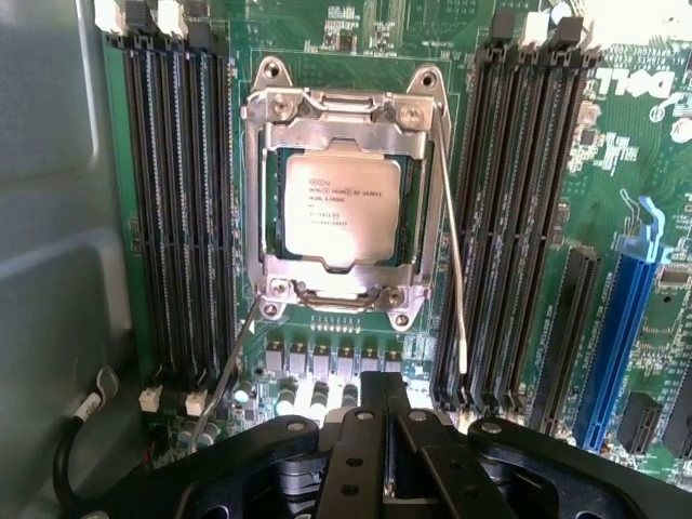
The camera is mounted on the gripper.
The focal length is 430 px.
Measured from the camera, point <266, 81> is 152 millimetres away.
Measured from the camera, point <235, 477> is 85 millimetres away.
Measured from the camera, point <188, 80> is 152 millimetres away.
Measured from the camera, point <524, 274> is 167 millimetres away.
